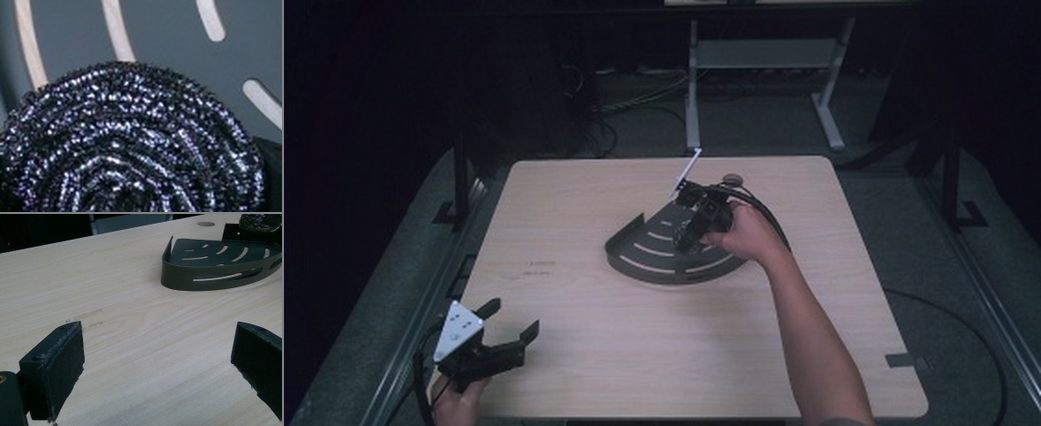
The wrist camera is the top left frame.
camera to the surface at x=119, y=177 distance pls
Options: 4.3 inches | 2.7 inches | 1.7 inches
2.7 inches
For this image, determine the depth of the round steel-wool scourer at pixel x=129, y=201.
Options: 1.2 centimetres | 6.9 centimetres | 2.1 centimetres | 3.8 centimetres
6.9 centimetres
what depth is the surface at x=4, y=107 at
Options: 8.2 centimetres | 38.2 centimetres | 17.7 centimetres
17.7 centimetres
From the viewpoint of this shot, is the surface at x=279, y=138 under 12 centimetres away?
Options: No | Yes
No
